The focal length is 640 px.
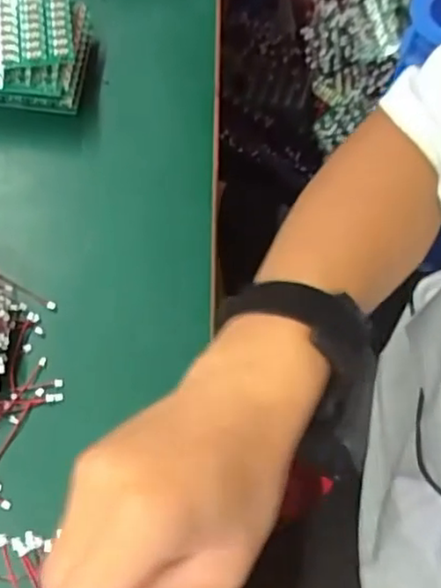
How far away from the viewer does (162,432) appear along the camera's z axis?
0.241 metres

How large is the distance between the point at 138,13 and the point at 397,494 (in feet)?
1.361

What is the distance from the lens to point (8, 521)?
0.348 metres

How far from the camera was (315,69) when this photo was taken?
900mm

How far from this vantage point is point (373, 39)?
0.890m

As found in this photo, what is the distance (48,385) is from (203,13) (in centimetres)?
33.6

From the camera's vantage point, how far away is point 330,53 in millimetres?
888

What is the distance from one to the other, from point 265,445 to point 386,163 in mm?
187

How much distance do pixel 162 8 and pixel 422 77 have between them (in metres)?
0.251

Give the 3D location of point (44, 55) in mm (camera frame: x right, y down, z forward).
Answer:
(-119, -159, 425)

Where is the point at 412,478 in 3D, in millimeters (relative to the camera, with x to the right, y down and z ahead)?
(133, 130, 463)

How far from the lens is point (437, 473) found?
0.443 meters

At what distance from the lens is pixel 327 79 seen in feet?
3.008

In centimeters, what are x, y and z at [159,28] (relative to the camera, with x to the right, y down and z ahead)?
(-5.1, -21.2, 52.0)

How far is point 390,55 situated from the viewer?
90.2cm

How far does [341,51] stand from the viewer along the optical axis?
89.0 cm

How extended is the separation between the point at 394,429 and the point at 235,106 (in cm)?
54.8
